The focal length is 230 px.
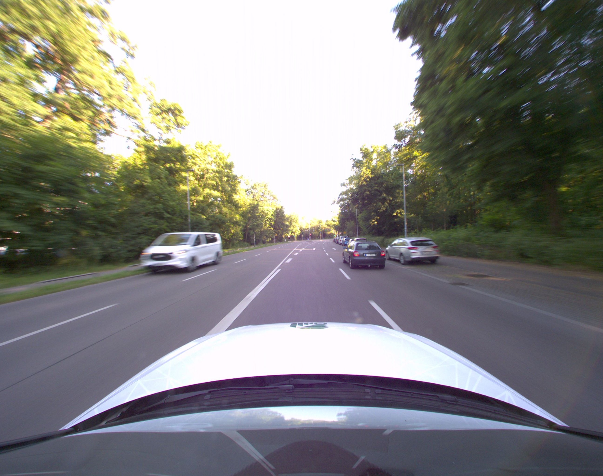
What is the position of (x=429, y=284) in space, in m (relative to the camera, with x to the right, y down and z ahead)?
(3.96, 1.50, 7.20)

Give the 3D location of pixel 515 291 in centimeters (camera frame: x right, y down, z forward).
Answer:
(550, 143, 591)

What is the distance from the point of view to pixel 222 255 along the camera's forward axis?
48.0 ft

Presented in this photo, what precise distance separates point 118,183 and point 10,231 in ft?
17.4

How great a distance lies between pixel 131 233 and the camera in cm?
1513

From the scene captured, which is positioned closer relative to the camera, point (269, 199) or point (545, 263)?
point (545, 263)

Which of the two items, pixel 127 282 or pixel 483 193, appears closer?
pixel 127 282

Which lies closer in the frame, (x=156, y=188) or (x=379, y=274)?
(x=379, y=274)

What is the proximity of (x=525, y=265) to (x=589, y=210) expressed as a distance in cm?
2076

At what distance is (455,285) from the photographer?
6.96m

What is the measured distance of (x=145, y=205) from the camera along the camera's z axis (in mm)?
16769

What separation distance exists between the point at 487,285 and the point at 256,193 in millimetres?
67224

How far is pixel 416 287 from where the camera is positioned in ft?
22.2

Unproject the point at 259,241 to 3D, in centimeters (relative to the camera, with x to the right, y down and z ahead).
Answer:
(-1163, 113, 5636)

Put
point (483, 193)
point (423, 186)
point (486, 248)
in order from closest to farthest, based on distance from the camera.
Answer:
point (483, 193) < point (486, 248) < point (423, 186)

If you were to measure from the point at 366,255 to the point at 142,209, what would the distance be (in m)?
15.1

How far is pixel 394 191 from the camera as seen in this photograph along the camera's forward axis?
27028 mm

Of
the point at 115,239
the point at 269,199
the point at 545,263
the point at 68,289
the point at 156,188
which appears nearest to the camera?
the point at 68,289

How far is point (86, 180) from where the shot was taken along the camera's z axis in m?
11.6

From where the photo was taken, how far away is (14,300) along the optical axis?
5.97 meters

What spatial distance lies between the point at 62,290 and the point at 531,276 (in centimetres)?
1526

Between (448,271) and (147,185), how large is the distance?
2026 centimetres

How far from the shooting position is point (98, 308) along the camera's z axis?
5.06 m
